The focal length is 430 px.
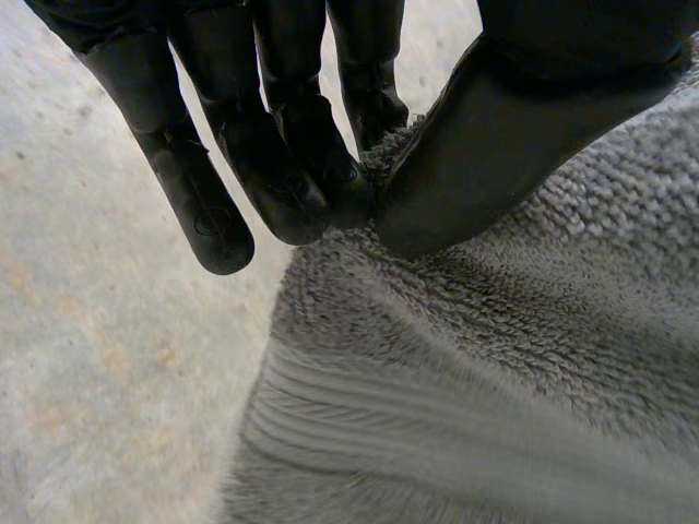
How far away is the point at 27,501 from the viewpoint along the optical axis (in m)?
0.489

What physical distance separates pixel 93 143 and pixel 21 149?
0.280 ft

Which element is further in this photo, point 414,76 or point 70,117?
point 414,76

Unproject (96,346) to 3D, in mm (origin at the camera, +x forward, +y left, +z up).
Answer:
(544, 325, -104)

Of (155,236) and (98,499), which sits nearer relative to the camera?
(98,499)

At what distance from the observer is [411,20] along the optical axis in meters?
0.823

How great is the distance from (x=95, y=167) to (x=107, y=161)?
0.018m

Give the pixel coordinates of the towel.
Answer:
[524,360]

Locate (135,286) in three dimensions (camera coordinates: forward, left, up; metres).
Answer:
(0.574, 0.289, -0.028)

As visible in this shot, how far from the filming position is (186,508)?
0.531m

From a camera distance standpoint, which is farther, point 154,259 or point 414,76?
point 414,76

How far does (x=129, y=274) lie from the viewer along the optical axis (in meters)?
0.574

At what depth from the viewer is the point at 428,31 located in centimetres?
83.1

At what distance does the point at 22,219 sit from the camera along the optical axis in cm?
54.9

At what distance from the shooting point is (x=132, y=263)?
0.579 m

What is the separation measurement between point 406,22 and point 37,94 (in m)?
0.630

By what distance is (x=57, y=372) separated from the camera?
1.722 feet

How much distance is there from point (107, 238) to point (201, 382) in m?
0.233
